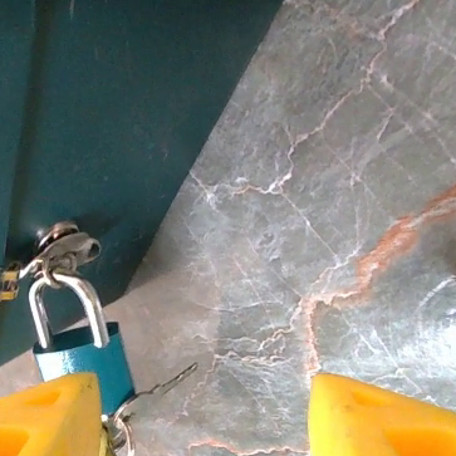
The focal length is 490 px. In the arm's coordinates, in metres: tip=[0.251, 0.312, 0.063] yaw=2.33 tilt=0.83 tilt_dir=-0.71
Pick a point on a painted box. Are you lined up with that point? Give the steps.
Painted box: at (137, 67)
Spot straight below the gripper: (344, 291)
Error right in the image ≈ -0.030 m
Error up in the image ≈ 0.054 m
Image right, in the arm's axes = (cos(yaw), sin(yaw)) = (cos(2.33), sin(2.33)) = (-0.688, 0.725)
Image up, in the arm's axes = (-sin(yaw), cos(yaw)) = (-0.725, -0.688)
Move = error right × image right + error up × image up = -0.030 × (-0.688, 0.725) + 0.054 × (-0.725, -0.688) = (-0.019, -0.059) m
Target = tip + move = (0.251, 0.312) + (-0.019, -0.059) = (0.232, 0.253) m
Distance to move = √((-0.019)² + (-0.059)²) = 0.062 m
Lined up (within 0.02 m)? 0.062 ≥ 0.02, so no
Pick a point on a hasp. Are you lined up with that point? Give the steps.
Hasp: at (35, 265)
Spot straight below the gripper: (344, 291)
Error right in the image ≈ -0.057 m
Error up in the image ≈ 0.003 m
Image right, in the arm's axes = (cos(yaw), sin(yaw)) = (cos(2.33), sin(2.33)) = (-0.688, 0.725)
Image up, in the arm's axes = (-sin(yaw), cos(yaw)) = (-0.725, -0.688)
Move = error right × image right + error up × image up = -0.057 × (-0.688, 0.725) + 0.003 × (-0.725, -0.688) = (0.037, -0.043) m
Target = tip + move = (0.251, 0.312) + (0.037, -0.043) = (0.288, 0.269) m
Distance to move = √(0.037² + (-0.043)²) = 0.057 m
Lined up (within 0.02 m)? 0.057 ≥ 0.02, so no
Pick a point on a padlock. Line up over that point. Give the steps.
Padlock: at (83, 357)
Spot straight below the gripper: (344, 291)
Error right in the image ≈ -0.048 m
Error up in the image ≈ -0.026 m
Image right, in the arm's axes = (cos(yaw), sin(yaw)) = (cos(2.33), sin(2.33)) = (-0.688, 0.725)
Image up, in the arm's axes = (-sin(yaw), cos(yaw)) = (-0.725, -0.688)
Move = error right × image right + error up × image up = -0.048 × (-0.688, 0.725) + (-0.026) × (-0.725, -0.688) = (0.052, -0.017) m
Target = tip + move = (0.251, 0.312) + (0.052, -0.017) = (0.303, 0.295) m
Distance to move = √(0.052² + (-0.017)²) = 0.055 m
Lined up to begin with (within 0.02 m)? 0.055 ≥ 0.02, so no
